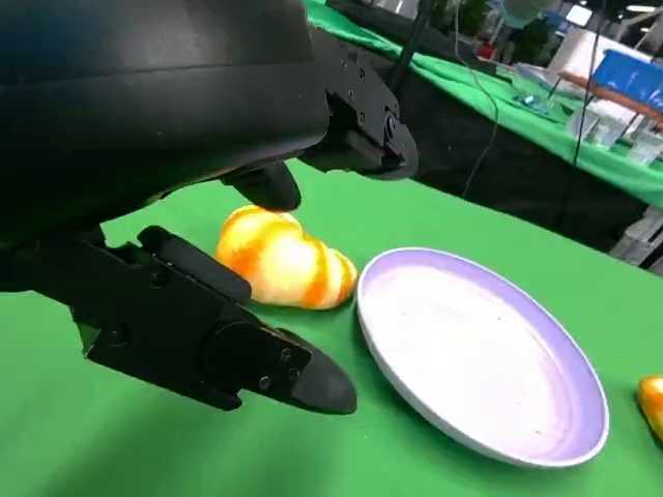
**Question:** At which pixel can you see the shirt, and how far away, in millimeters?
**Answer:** I don't see any shirt in this image.

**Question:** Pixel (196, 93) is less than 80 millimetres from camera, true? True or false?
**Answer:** true

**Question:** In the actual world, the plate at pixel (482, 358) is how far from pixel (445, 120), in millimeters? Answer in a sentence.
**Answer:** It's about 649 millimetres.

